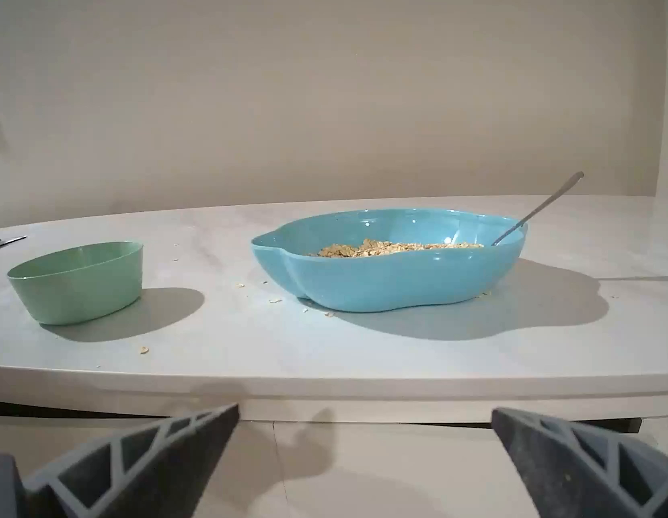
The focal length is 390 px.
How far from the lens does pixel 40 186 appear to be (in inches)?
50.36

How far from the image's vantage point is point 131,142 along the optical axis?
3.951 feet

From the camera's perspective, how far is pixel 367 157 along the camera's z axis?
113.6cm

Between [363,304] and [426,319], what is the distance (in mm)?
47

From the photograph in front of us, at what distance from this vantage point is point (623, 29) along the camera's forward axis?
3.081ft

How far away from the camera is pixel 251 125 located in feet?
3.770

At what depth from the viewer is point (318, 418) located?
220mm

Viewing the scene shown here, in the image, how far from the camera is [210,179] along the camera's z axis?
1.207m

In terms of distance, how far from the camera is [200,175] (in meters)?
1.207

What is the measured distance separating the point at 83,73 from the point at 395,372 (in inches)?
55.06

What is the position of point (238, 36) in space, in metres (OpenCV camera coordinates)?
(-0.268, -0.615, 1.086)

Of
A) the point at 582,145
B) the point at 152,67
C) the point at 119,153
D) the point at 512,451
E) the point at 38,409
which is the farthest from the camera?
the point at 119,153

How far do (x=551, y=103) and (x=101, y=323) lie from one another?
1174 millimetres

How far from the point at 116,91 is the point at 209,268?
39.88 inches

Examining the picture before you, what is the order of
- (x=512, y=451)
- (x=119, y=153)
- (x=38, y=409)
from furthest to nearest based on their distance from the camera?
(x=119, y=153) > (x=38, y=409) > (x=512, y=451)

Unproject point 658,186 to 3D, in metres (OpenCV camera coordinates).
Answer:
(0.966, -0.240, 1.030)

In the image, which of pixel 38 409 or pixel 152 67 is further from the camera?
pixel 152 67

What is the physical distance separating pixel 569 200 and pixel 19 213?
1.737m

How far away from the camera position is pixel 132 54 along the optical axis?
1129 millimetres

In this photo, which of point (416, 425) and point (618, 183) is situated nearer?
point (416, 425)

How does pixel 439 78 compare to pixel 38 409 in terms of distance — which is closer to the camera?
pixel 38 409

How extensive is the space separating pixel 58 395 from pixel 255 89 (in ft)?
3.424

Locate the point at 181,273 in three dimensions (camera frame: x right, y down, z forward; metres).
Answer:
(-0.172, 0.015, 0.445)
